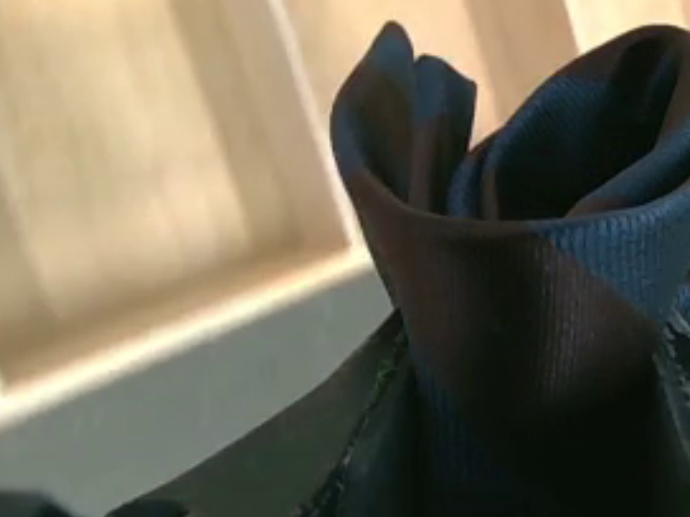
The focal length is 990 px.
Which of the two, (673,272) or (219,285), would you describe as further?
(219,285)

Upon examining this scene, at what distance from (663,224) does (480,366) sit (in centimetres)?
2.7

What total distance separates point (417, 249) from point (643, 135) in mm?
58

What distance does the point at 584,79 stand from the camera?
0.486ft

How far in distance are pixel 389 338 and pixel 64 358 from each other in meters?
0.191

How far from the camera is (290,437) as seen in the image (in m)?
0.097

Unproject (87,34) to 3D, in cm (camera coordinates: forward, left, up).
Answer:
(32.3, 7.9, 7.0)

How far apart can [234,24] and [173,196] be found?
60 mm

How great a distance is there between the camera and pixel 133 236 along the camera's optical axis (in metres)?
0.332

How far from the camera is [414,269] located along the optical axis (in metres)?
0.113

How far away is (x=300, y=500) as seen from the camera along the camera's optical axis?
8.1 cm

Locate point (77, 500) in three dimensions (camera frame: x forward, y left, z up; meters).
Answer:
(0.336, 0.082, -0.076)

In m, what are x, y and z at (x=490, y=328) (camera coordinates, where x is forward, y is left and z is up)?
(0.110, -0.016, -0.008)

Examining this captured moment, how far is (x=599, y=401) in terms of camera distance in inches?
4.50

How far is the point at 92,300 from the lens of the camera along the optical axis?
0.329 meters

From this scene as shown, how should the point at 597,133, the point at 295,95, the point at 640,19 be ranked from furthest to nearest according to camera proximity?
the point at 640,19 → the point at 295,95 → the point at 597,133

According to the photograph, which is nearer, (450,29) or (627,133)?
(627,133)

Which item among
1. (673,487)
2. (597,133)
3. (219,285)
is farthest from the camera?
(219,285)

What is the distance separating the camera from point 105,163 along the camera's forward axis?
32.7 cm

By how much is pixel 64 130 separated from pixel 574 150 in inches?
8.39

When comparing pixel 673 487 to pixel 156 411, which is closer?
pixel 673 487

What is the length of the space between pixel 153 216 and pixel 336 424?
0.799ft

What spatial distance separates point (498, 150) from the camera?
0.140m
